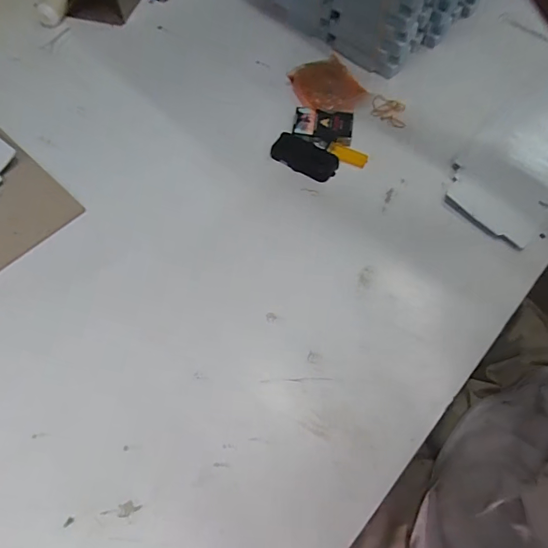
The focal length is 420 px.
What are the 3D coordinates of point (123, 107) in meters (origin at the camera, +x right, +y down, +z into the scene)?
(-0.270, -0.298, 0.743)

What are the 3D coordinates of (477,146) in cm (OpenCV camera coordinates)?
(31.7, -19.9, 64.6)

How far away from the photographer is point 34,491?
1.465ft

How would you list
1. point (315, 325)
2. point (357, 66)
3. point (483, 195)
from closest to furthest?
1. point (315, 325)
2. point (483, 195)
3. point (357, 66)

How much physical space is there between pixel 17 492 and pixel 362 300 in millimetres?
451

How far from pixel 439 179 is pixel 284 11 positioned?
1.424 feet

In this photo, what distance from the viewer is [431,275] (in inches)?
22.35

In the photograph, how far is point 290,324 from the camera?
533mm

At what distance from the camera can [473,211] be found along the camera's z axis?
0.60 m

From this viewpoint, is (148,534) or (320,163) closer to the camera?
(148,534)

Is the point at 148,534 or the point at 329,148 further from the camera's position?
the point at 329,148

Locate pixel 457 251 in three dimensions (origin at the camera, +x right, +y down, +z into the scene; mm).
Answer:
(255, -31, 579)

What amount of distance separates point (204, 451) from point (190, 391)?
0.07 meters

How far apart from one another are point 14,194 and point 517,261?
2.397 feet

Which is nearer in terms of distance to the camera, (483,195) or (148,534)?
(148,534)

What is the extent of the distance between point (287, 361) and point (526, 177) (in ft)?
1.49

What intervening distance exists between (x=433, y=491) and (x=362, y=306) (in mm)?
225

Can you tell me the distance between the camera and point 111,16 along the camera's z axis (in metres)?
0.88

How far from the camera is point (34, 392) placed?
1.617ft

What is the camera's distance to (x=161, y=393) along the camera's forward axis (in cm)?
49.1

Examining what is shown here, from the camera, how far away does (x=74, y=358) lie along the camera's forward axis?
1.685 feet

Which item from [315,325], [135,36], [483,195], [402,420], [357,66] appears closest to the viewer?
[402,420]

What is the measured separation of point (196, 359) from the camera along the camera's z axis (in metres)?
0.52
